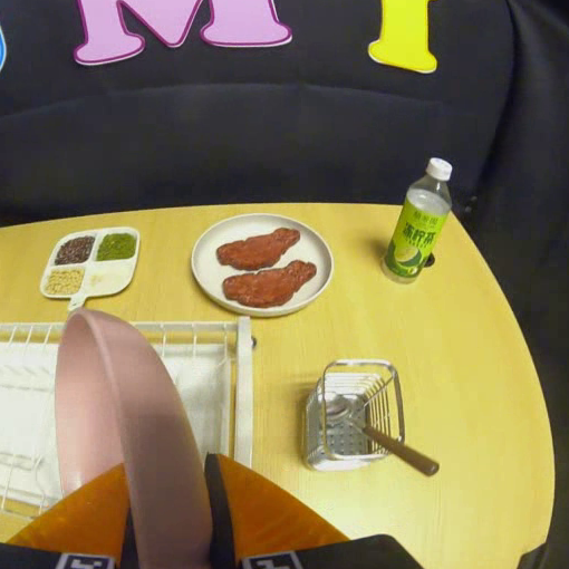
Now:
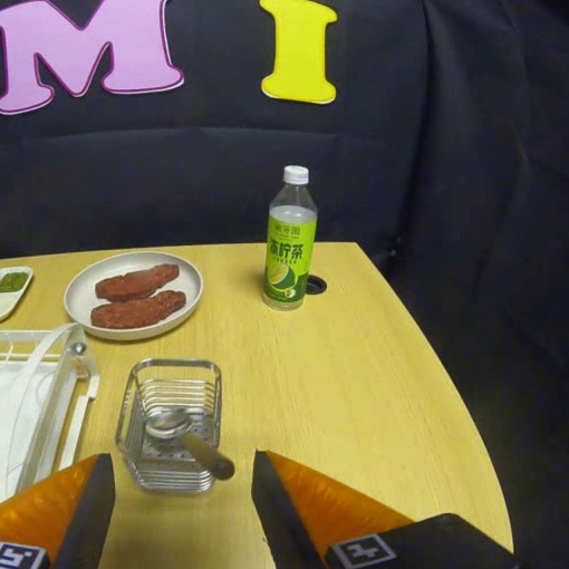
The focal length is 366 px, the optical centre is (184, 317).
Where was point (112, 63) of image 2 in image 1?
[212, 14]
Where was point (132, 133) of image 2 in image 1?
[236, 86]
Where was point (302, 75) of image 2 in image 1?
[407, 44]
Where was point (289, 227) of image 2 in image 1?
[428, 217]
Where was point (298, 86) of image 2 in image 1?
[403, 54]
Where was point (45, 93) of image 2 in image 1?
[134, 42]
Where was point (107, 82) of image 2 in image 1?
[207, 33]
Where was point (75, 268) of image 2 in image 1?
[186, 230]
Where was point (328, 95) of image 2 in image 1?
[430, 65]
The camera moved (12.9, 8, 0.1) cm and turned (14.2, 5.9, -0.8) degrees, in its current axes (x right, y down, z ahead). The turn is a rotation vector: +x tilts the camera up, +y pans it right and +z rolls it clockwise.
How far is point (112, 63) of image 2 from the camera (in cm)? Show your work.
Match in image 1: (212, 14)
Lens distortion: too large to triangulate
Depth ≈ 47.2 cm
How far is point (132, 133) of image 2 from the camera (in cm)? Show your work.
Match in image 1: (236, 86)
Lens distortion: too large to triangulate
Depth ≈ 57.1 cm
